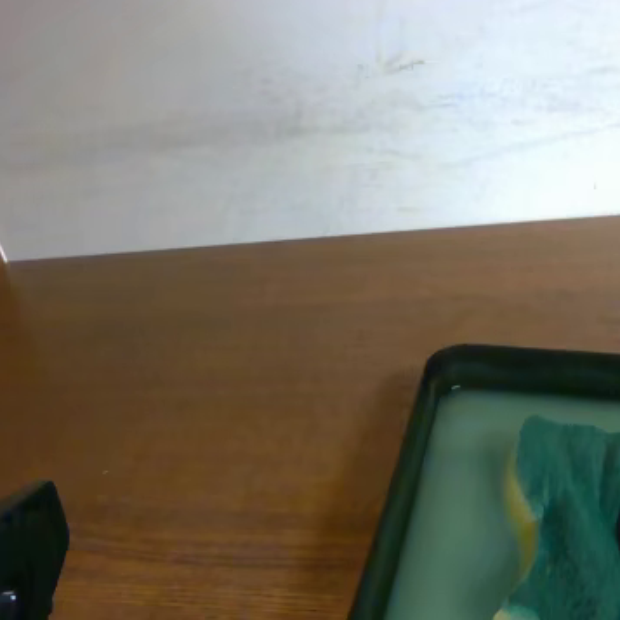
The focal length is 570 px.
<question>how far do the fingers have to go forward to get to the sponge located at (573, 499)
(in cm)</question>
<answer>Around 12.1 centimeters forward.</answer>
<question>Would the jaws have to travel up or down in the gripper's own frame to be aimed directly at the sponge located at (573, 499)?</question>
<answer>Move down.</answer>
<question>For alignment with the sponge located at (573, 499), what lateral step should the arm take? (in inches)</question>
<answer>4.1 inches right.</answer>
